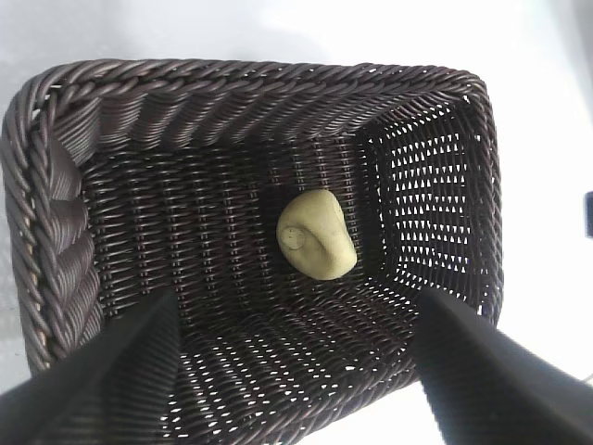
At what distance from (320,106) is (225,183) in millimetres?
91

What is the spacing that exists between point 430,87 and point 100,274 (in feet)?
0.722

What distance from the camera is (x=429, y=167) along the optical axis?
0.344 metres

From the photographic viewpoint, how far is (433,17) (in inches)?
17.45

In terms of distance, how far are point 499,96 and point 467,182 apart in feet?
0.721

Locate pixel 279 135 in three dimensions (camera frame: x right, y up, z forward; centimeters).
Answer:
(-1.5, 5.0, 32.3)

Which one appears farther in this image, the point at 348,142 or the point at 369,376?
the point at 348,142

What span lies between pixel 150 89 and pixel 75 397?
0.142 meters

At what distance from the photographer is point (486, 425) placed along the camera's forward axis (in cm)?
8.8

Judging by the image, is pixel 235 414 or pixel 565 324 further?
pixel 565 324

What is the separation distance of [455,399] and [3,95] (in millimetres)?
274

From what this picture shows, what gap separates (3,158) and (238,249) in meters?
0.173

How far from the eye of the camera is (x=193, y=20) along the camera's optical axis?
0.322m

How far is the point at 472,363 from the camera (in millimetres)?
94

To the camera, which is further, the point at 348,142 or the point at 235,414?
the point at 348,142

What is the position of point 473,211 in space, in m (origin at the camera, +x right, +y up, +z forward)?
(0.114, -0.001, 0.321)

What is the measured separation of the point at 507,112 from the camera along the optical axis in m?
0.500

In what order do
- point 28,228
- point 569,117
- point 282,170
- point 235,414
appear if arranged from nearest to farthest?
point 28,228, point 235,414, point 282,170, point 569,117

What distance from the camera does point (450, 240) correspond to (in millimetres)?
340

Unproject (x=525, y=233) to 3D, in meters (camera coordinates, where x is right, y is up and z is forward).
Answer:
(0.242, -0.025, 0.521)

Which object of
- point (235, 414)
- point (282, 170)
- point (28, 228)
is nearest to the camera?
point (28, 228)

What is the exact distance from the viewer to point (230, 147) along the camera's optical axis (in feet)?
1.047

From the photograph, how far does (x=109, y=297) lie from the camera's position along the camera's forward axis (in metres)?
0.286
